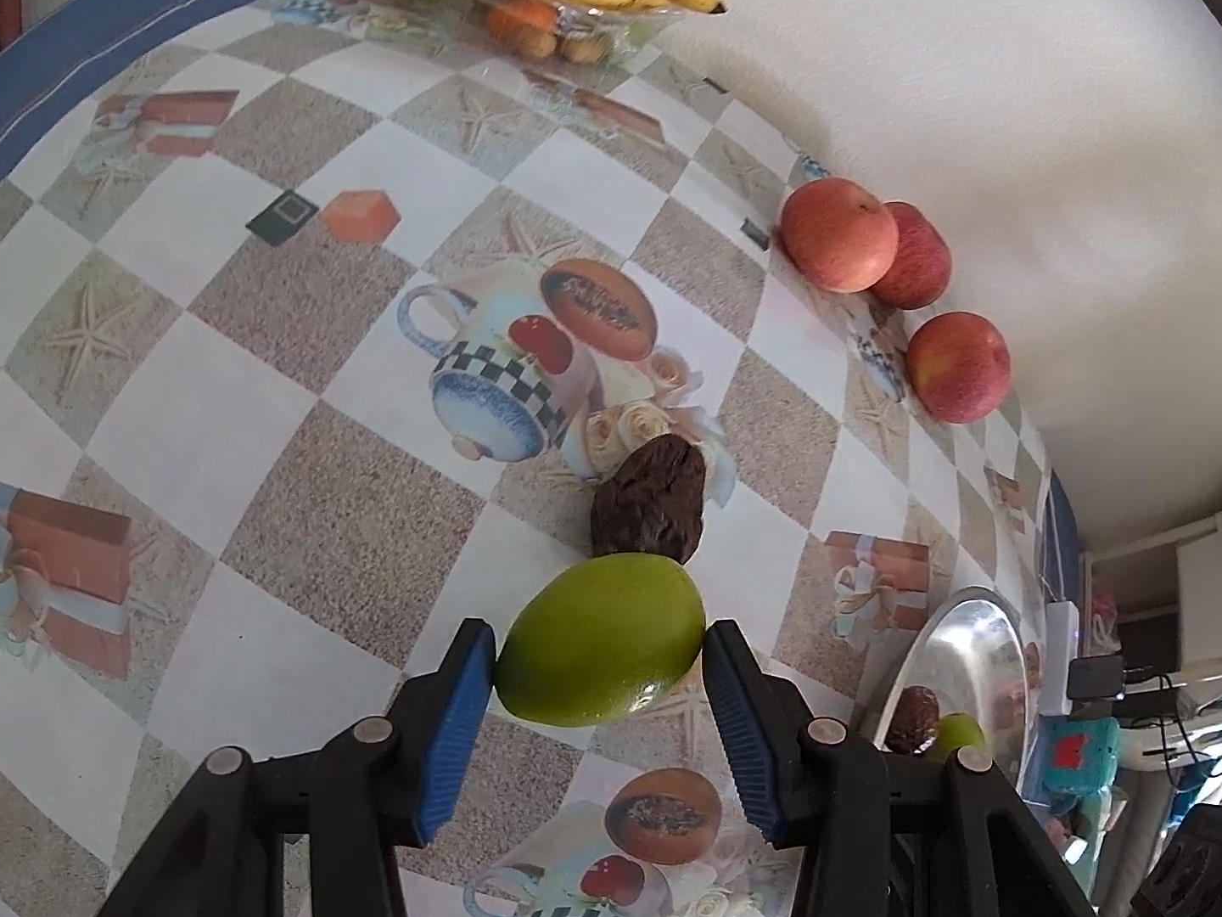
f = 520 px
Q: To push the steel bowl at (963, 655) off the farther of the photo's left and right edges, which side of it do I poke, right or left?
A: Right.
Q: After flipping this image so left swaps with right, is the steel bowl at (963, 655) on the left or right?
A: Left.
